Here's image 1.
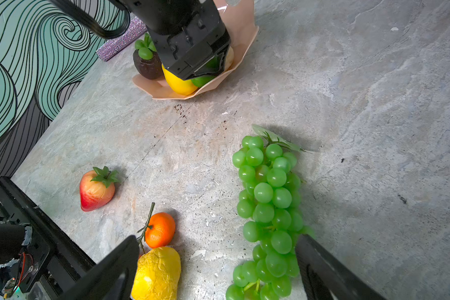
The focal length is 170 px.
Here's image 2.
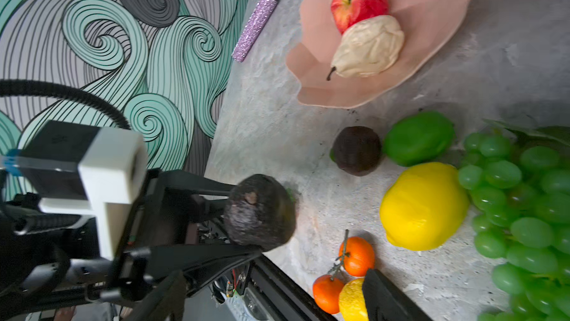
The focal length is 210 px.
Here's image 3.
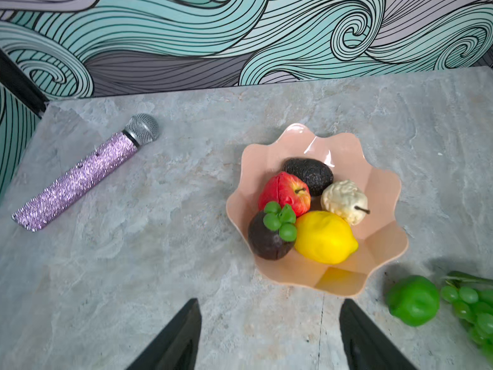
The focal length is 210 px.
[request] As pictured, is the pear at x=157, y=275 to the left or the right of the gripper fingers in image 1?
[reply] left
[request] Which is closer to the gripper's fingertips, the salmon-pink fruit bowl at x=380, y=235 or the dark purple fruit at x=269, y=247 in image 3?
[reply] the dark purple fruit
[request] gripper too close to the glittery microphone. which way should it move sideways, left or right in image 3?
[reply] right
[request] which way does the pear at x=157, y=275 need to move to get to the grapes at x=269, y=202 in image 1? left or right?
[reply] right
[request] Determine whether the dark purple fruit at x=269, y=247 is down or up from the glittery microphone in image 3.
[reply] down
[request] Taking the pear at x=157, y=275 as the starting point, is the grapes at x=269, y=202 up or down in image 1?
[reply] up
